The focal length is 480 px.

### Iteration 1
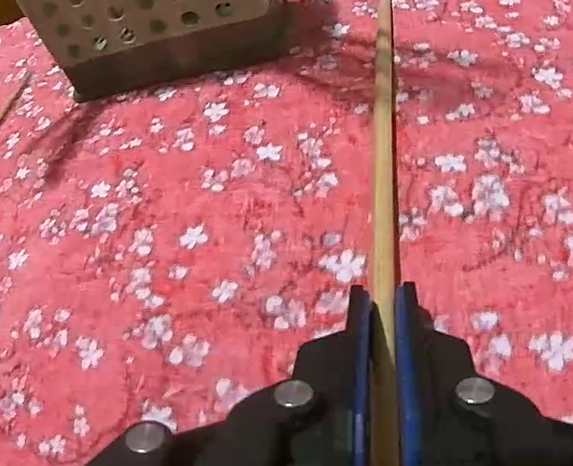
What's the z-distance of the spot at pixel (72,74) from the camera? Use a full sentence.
From the lens, the spot at pixel (72,74) is about 23.9 centimetres away.

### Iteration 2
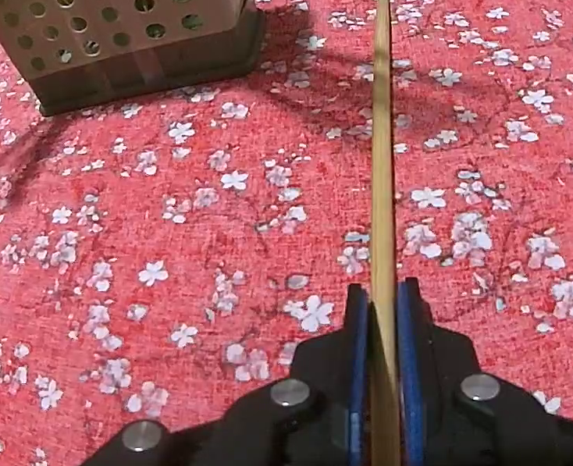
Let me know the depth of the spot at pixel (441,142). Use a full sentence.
The spot at pixel (441,142) is at a depth of 15.9 centimetres.
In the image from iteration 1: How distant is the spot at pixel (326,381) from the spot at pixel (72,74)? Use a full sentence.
The actual distance between the spot at pixel (72,74) and the spot at pixel (326,381) is close to 23.1 centimetres.
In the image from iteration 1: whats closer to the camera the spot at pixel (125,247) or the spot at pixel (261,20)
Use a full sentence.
Of the two, the spot at pixel (125,247) and the spot at pixel (261,20), the one nearest the camera is the spot at pixel (125,247).

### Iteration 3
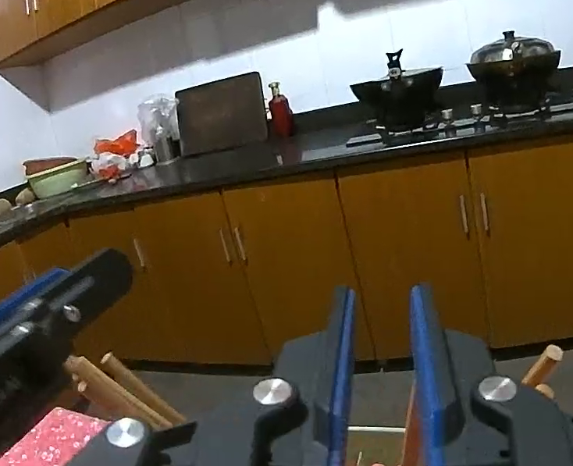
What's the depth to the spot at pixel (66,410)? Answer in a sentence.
The distance from the camera to the spot at pixel (66,410) comes out to 62.6 centimetres.
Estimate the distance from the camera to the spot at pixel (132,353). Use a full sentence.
Along the camera's viewing axis, the spot at pixel (132,353) is 194.2 centimetres out.
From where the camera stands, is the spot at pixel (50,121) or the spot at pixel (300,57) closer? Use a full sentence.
Out of the spot at pixel (50,121) and the spot at pixel (300,57), closest to the camera is the spot at pixel (300,57).
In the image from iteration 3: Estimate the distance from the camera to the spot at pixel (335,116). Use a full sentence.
Along the camera's viewing axis, the spot at pixel (335,116) is 186.6 centimetres out.
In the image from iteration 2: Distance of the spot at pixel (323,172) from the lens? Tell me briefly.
The spot at pixel (323,172) sits 16.4 centimetres from the camera.
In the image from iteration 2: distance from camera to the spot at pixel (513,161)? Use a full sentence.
Seen from the camera, the spot at pixel (513,161) lies at a depth of 14.7 centimetres.
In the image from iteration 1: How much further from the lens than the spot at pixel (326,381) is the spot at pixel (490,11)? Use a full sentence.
From the camera, the spot at pixel (490,11) is more distant than the spot at pixel (326,381) by 12.2 centimetres.
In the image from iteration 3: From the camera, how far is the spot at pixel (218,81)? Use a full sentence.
The camera sees the spot at pixel (218,81) at a depth of 196.3 centimetres.
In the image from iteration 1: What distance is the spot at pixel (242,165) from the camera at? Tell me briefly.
The spot at pixel (242,165) sits 18.4 centimetres from the camera.
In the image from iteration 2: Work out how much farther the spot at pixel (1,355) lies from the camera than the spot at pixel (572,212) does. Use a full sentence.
The difference in camera distance, the spot at pixel (1,355) minus the spot at pixel (572,212), is 2.4 centimetres.
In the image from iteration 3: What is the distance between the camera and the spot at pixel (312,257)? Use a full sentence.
The distance between the lens and the spot at pixel (312,257) is 148.6 centimetres.
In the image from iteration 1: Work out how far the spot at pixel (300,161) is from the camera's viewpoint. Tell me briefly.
The depth of the spot at pixel (300,161) is 17.7 centimetres.
